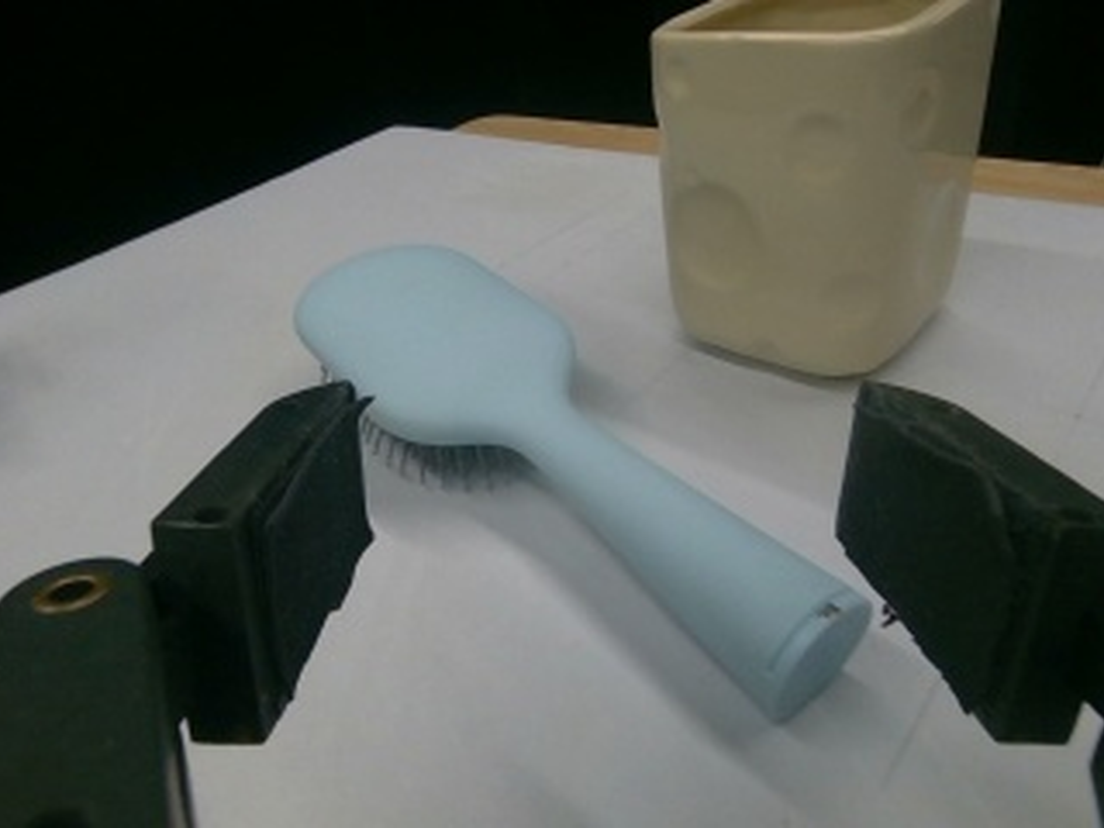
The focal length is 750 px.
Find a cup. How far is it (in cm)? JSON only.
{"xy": [815, 170], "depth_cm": 20.1}
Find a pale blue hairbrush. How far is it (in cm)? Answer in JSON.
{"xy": [539, 450], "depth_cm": 20.2}
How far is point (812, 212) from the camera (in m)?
0.209
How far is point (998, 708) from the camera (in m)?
0.075
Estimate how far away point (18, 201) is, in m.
0.630
